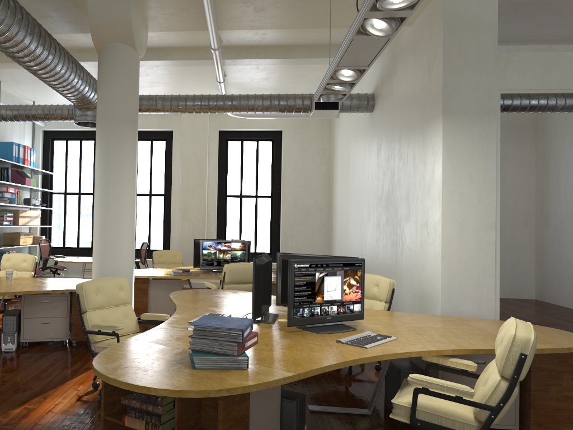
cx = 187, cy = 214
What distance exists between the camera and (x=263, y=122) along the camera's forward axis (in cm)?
1234

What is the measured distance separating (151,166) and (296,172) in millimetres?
3688

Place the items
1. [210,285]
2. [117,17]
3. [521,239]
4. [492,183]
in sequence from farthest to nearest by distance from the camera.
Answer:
[521,239] → [210,285] → [117,17] → [492,183]

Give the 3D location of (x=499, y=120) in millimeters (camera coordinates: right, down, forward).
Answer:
(3271, -988, 5201)

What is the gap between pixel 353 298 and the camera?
13.3ft

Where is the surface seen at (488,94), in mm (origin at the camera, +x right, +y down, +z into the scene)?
(3164, -1260, 5209)

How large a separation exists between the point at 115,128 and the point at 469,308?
172 inches

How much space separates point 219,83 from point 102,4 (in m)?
3.25

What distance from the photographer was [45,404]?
4.17m

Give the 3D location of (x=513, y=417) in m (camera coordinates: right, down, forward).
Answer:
(2.42, 1.51, 3.69)

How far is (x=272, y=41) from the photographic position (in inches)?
306

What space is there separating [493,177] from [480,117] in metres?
0.65

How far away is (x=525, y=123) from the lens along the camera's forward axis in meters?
11.6

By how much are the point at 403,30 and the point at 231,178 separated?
43.8 feet

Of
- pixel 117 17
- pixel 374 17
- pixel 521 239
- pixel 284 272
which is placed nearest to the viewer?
pixel 374 17

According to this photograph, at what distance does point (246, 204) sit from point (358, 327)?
16080 millimetres

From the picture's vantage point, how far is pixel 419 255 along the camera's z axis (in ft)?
19.2

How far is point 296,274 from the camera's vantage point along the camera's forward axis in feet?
12.3

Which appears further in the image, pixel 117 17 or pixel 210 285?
pixel 210 285

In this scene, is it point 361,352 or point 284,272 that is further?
point 284,272

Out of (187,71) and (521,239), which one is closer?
(187,71)

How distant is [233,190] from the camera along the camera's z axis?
65.4 ft

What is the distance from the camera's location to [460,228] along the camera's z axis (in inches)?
205
